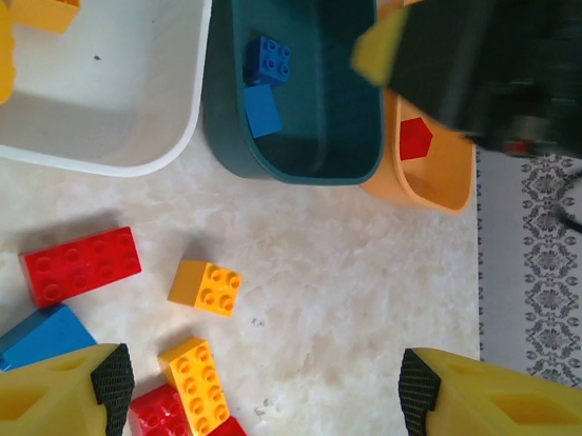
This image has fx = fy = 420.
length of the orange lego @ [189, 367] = 0.066 m
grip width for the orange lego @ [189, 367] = 0.028 m
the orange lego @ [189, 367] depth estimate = 0.286 m
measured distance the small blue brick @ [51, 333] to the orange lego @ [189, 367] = 0.099 m
